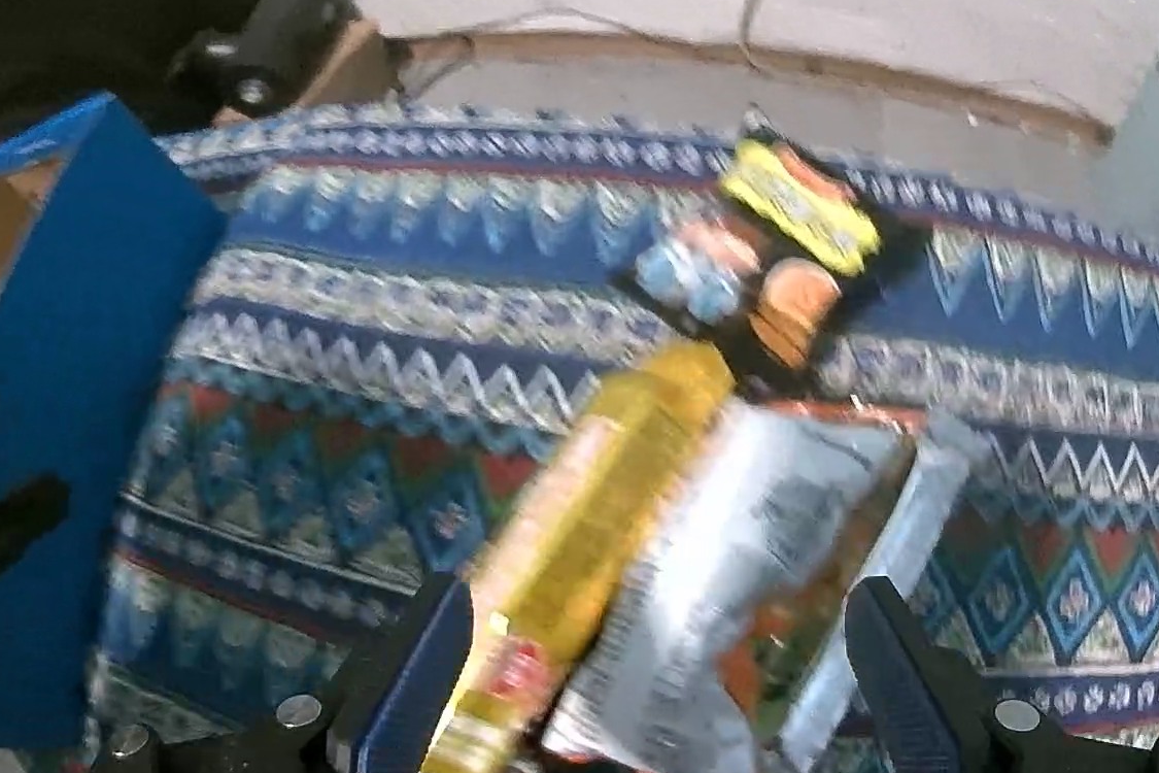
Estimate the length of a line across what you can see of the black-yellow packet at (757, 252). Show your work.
True size ≈ 6.0 cm
Edges: (706, 211), (843, 320)
Size in pixels = √((843 - 706)² + (320 - 211)²) = 175 px
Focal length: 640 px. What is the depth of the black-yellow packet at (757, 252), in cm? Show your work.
Distance = focal length · true size / size in pixels = 640 · 6.0 / 175 = 21.9 cm
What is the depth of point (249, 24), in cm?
61.6
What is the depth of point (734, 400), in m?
0.21
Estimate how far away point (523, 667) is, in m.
0.18
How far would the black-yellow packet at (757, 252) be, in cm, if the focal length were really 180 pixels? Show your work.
Distance = focal length · true size / size in pixels = 180 · 6.0 / 175 = 6.2 cm
